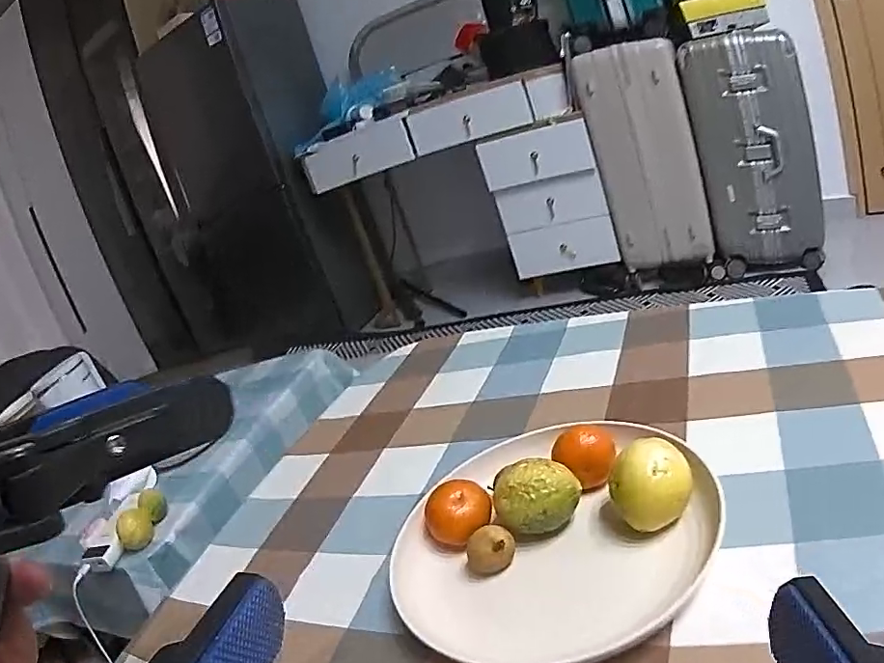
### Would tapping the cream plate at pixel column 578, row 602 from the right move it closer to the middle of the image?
yes

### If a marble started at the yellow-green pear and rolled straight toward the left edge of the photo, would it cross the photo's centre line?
yes

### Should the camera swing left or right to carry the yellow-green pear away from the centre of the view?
left

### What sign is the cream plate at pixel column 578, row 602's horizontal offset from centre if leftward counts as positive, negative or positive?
negative

